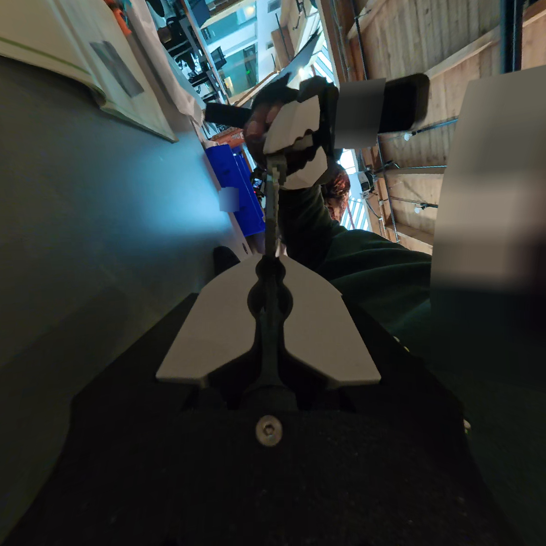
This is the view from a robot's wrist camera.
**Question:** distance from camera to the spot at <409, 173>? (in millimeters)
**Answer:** 3844 mm

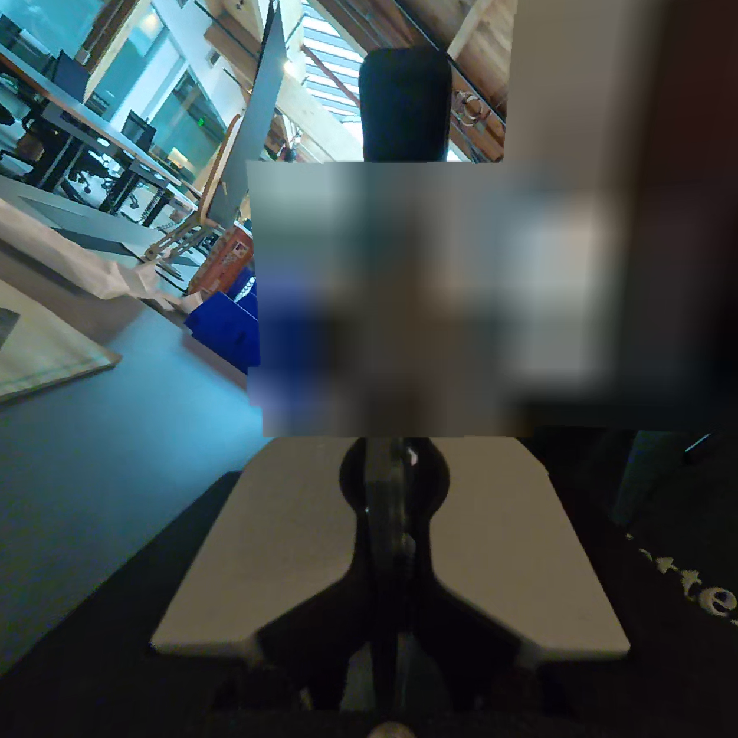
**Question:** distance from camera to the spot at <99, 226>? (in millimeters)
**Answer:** 1117 mm

